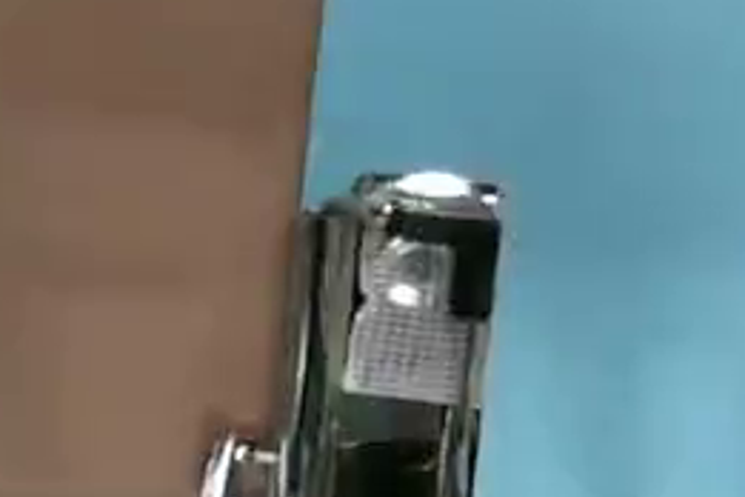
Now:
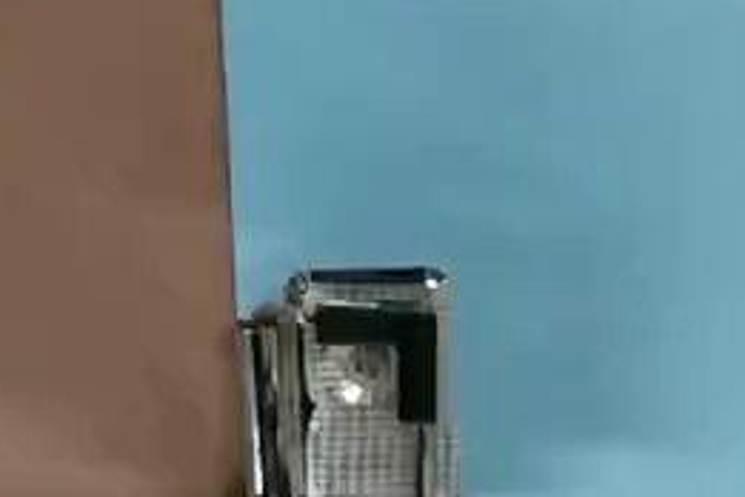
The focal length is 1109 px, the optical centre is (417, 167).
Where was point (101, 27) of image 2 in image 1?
out of view
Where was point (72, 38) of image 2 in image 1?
out of view
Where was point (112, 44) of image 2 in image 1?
out of view
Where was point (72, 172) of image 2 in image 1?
out of view
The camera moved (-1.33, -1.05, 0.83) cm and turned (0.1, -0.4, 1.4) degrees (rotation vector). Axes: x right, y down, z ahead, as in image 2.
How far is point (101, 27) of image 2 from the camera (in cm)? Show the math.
Match in image 1: out of view, so can't triangulate
Estimated depth ≈ 14.6 cm
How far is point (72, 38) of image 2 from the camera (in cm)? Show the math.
Match in image 1: out of view, so can't triangulate
Estimated depth ≈ 14.6 cm
